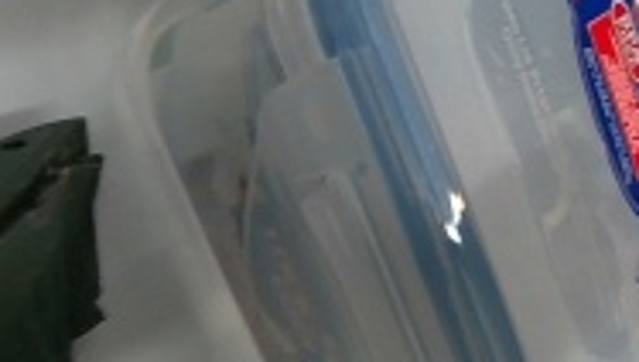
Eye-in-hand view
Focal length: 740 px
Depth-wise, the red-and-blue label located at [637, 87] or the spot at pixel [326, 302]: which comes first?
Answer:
The spot at pixel [326, 302] is in front.
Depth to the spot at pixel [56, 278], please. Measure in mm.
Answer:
The depth is 78 mm.
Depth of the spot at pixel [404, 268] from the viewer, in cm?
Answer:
That's 8.0 cm.
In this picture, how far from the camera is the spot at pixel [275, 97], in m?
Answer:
The camera is 0.081 m from the spot at pixel [275, 97].
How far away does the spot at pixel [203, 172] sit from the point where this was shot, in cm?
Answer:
10.9 cm or so.
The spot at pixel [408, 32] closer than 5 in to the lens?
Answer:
yep
